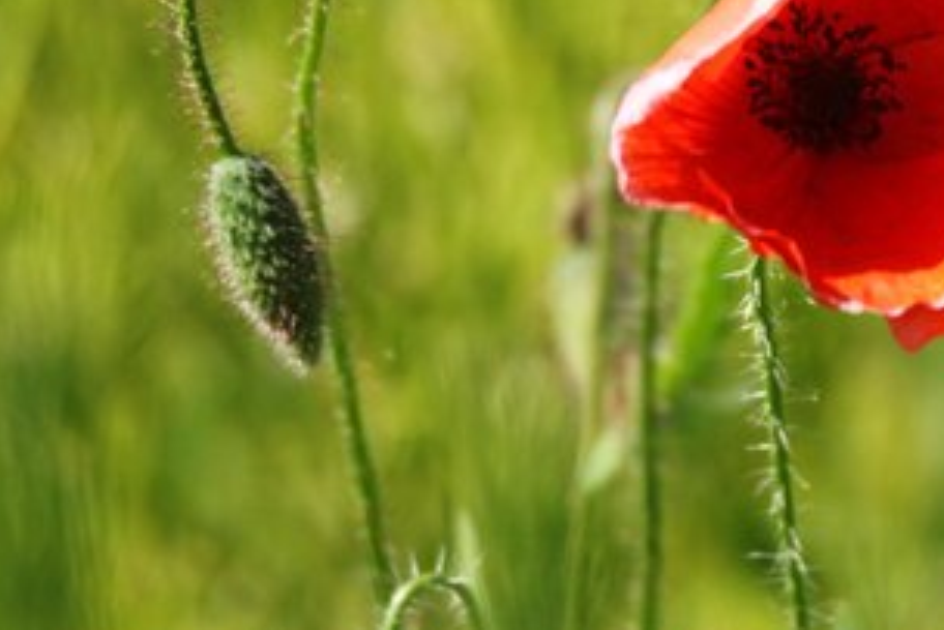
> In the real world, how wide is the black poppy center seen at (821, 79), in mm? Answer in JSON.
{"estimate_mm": 16}
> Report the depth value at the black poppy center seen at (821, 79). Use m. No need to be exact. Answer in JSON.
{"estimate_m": 0.57}
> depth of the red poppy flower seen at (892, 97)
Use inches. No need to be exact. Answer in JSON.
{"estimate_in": 22}
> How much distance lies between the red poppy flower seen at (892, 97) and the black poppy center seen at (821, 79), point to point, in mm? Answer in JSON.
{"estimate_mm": 8}
